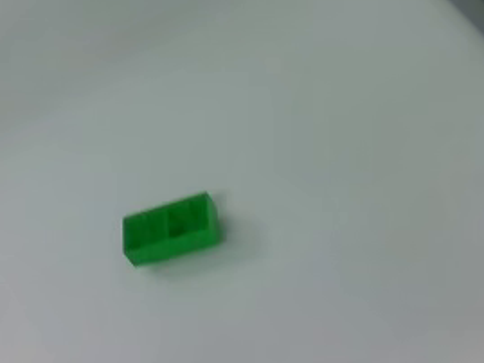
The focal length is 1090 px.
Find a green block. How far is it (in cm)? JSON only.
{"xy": [170, 227], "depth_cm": 36.9}
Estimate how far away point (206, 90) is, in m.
0.42
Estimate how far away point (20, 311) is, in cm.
38.6
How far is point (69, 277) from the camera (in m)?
0.39
